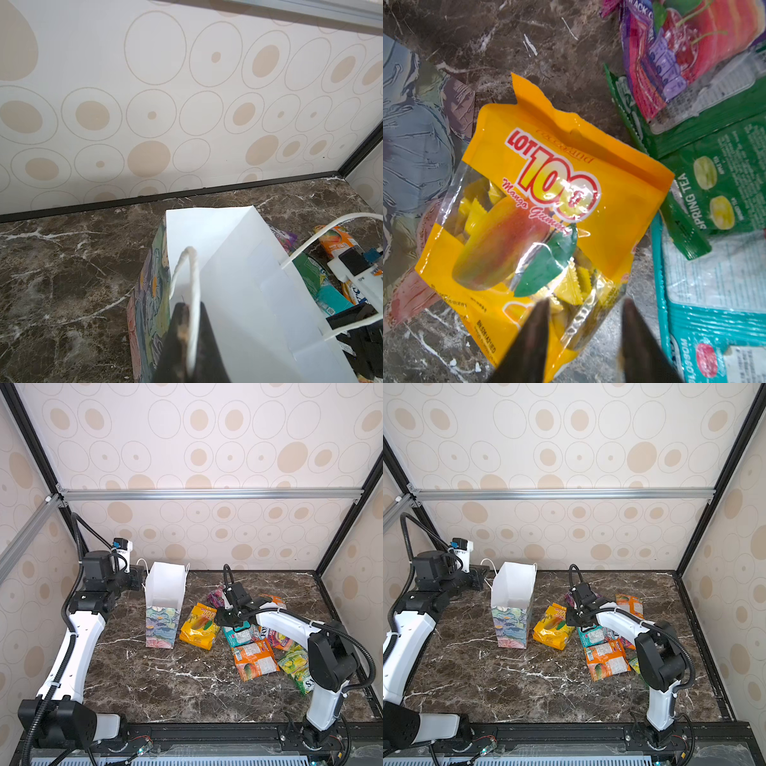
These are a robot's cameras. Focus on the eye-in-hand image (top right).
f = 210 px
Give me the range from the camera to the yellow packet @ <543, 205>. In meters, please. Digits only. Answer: 0.129
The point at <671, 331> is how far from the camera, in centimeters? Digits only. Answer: 14.0
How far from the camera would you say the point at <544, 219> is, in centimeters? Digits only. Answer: 13.0
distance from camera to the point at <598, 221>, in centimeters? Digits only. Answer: 12.1
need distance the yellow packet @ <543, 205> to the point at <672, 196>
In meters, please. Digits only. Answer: 0.080
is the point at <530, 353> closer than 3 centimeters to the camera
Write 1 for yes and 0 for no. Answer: 0
